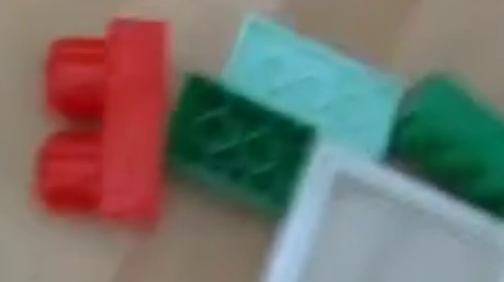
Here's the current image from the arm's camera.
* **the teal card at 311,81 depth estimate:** 26 cm
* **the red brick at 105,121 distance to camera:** 22 cm
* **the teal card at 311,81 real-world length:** 6 cm
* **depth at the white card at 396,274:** 25 cm
